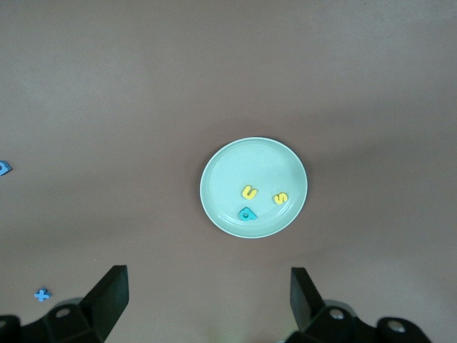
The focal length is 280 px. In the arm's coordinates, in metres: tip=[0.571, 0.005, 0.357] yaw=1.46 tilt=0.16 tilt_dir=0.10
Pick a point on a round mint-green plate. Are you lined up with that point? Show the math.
Round mint-green plate: pixel (260, 163)
Spot straight below the gripper: (216, 155)
Gap right in the picture: about 0.083 m
Gap up in the picture: about -0.021 m
Picture right, in the arm's axes = (cos(yaw), sin(yaw)) = (cos(1.46), sin(1.46)) = (0.111, 0.994)
Picture up, in the arm's axes = (-sin(yaw), cos(yaw)) = (-0.994, 0.111)
Move = gap right * picture right + gap up * picture up = 0.083 * (0.111, 0.994) + (-0.021) * (-0.994, 0.111) = (0.030, 0.080) m
Goal = tip + move = (0.571, 0.005) + (0.030, 0.080) = (0.601, 0.085) m
Distance to move = sqrt(0.030^2 + 0.080^2) = 0.085 m
Lined up (within 0.02 m)? 0.085 >= 0.02, so no
